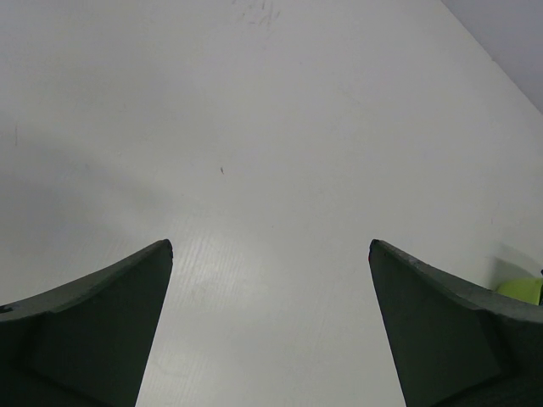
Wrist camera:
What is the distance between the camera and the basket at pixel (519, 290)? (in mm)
About 582 mm.

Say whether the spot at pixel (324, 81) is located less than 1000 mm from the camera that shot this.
yes

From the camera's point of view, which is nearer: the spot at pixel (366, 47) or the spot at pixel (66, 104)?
The spot at pixel (66, 104) sits closer.

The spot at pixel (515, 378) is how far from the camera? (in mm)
Somewhere near 62 mm.

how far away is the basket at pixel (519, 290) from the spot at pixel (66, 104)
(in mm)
Best guess: 724 mm.

